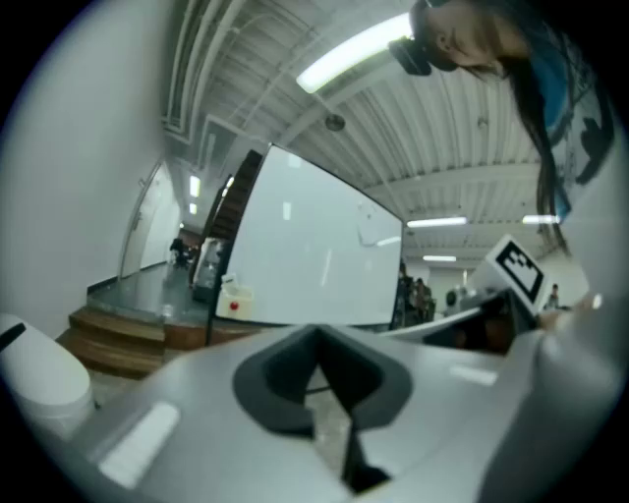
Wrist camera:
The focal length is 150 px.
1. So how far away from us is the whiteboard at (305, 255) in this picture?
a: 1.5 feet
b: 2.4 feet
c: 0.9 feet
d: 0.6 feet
b
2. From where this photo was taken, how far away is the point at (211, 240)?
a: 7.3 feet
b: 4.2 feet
a
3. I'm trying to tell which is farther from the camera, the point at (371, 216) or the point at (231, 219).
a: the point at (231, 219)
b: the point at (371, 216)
a
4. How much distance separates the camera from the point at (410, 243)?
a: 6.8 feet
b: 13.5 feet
b
